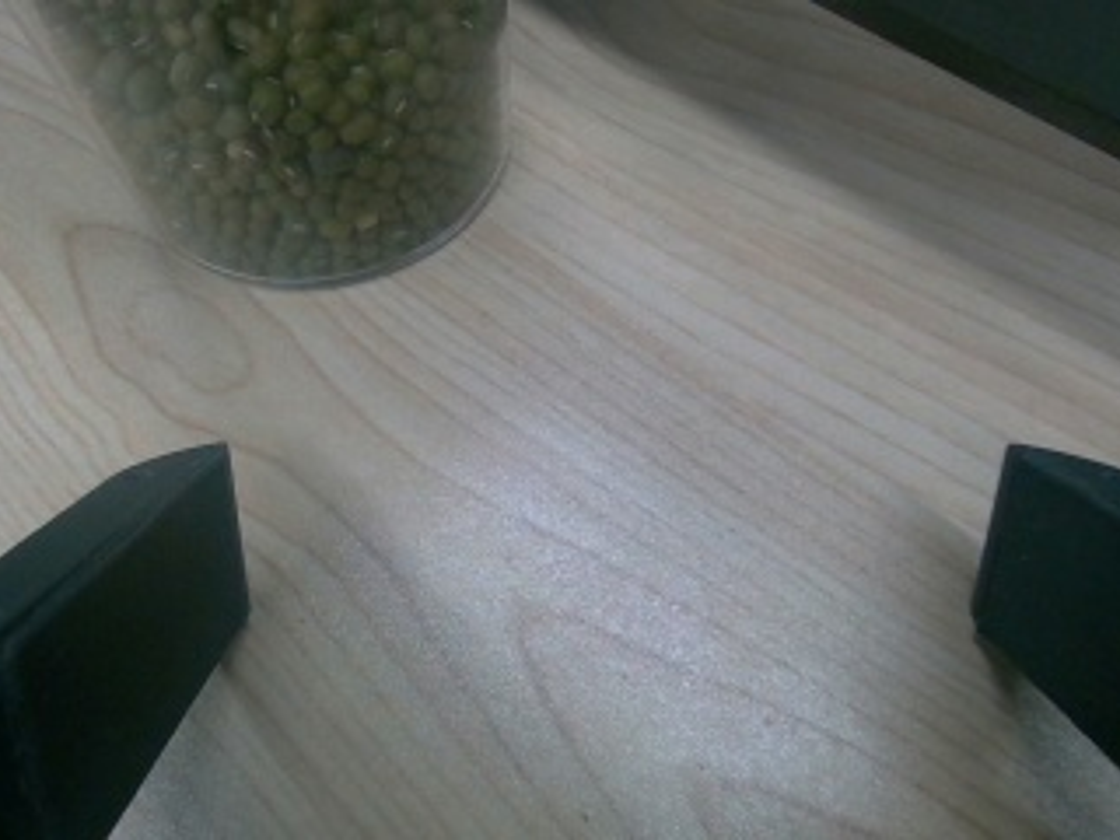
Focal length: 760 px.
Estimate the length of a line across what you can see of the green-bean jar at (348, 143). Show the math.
Actual size ≈ 5.2 cm
Endpoints: (113, 143), (502, 143)
Size in the image = 502 − 113 = 389 px
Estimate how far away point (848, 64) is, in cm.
13.3
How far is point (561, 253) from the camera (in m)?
0.115
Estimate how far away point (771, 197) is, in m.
0.119
